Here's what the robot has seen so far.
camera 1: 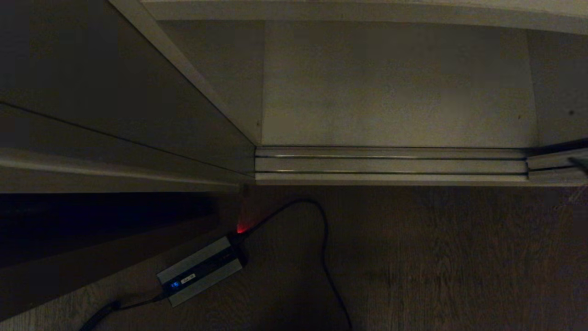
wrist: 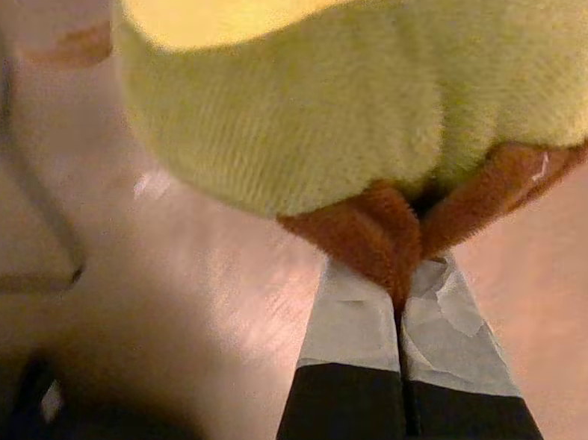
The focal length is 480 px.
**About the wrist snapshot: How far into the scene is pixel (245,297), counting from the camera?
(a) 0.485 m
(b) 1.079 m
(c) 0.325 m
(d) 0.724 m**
d

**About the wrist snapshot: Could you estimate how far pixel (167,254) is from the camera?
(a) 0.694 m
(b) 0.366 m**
a

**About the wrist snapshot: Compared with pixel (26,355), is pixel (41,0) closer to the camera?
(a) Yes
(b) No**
a

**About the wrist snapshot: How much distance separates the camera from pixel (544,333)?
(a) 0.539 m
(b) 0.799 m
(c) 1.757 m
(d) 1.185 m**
b

